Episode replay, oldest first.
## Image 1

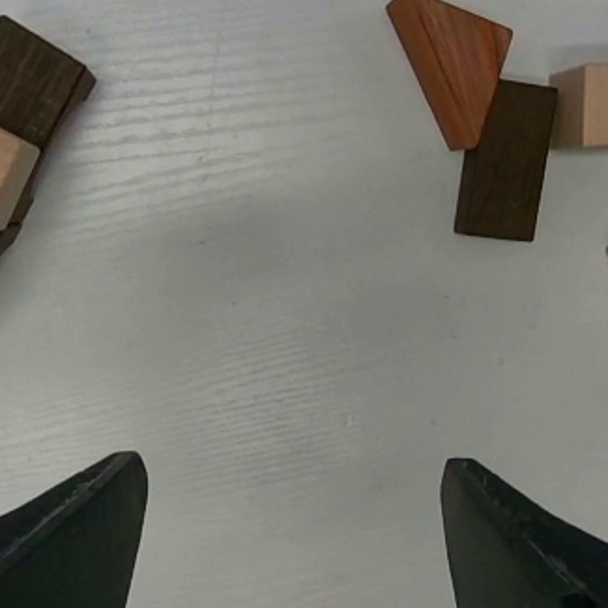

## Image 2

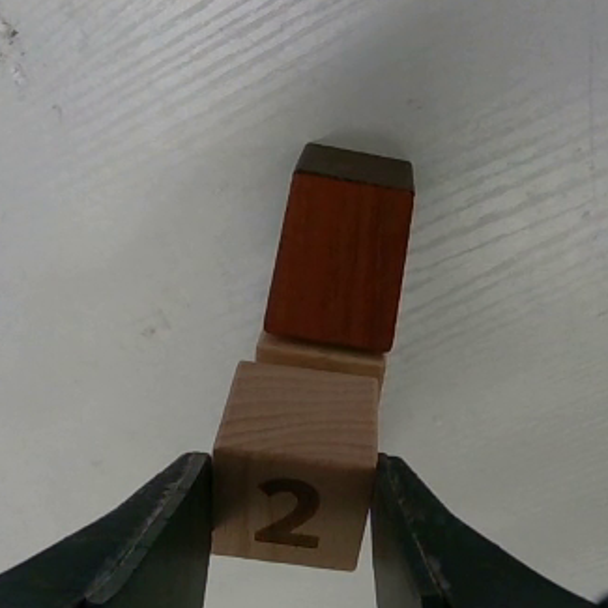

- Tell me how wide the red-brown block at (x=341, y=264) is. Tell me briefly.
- Around 0.029 meters, I'd say.
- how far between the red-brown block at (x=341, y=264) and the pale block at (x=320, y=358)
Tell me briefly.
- My estimate is 0.022 meters.
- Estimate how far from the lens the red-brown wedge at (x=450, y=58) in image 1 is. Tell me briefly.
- The red-brown wedge at (x=450, y=58) in image 1 sits about 0.254 meters away.
